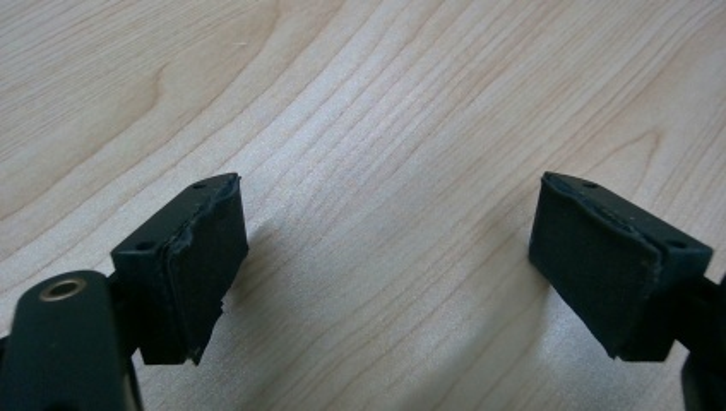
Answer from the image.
[request] From this vantage point, how far off is the surface at [71, 113]? Tell me briefly.
[reply] It's 4.7 inches away.
[request] Is the surface at [606, 327] in front of the surface at [274, 252], as seen from the camera? (Y/N)
[reply] Y
[request] Looking at this photo, would you say the surface at [677, 119] is nearer to the camera than the surface at [142, 339]? (Y/N)
[reply] N
[request] What distance separates the surface at [322, 326] from the camera? Tell me briefly.
[reply] Its depth is about 3.7 inches.
